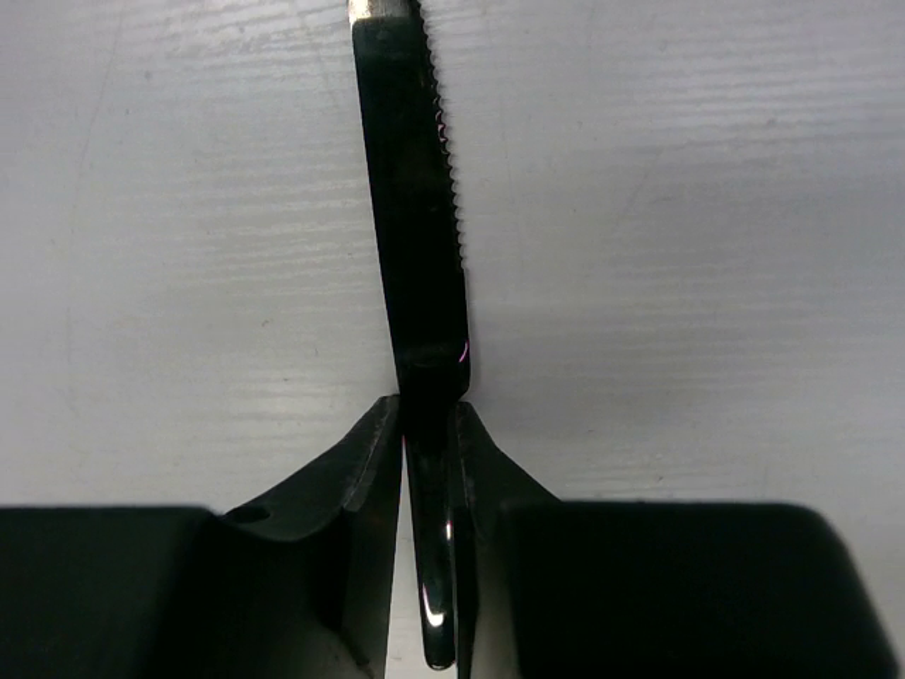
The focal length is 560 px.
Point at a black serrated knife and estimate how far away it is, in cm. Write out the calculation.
Pixel: (413, 197)
Edges: (390, 335), (467, 325)
Span in pixels = √((467 − 390)² + (335 − 325)²) = 78 px
True span ≈ 1.9 cm
Distance = focal length × true span / span in pixels = 560 × 1.9 / 78 = 13.6 cm
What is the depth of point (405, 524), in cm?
16.2
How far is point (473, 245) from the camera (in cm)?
13.1
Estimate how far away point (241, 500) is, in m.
0.167
